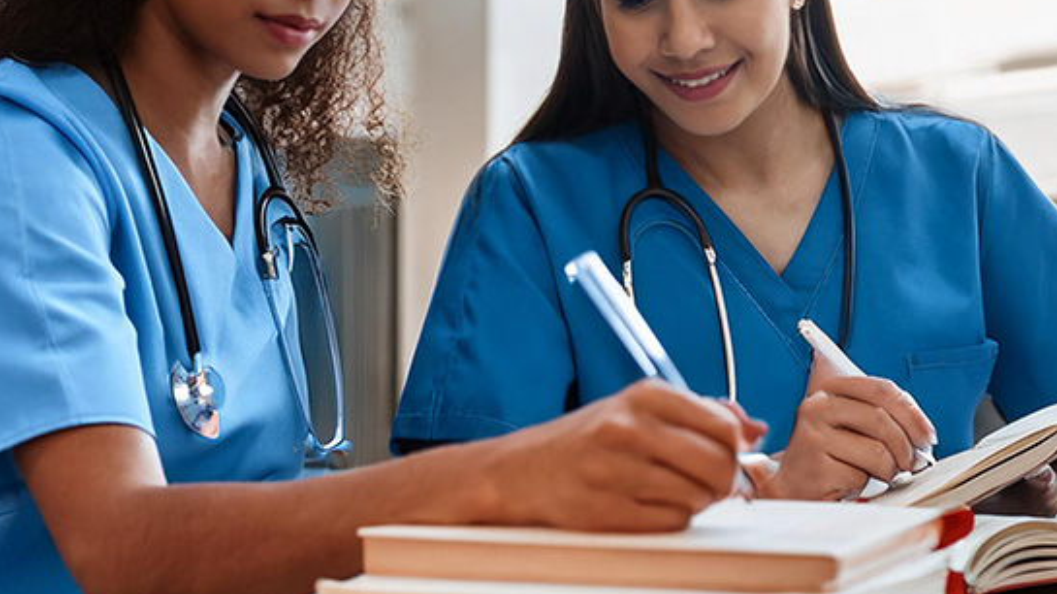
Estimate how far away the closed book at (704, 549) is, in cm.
70.5
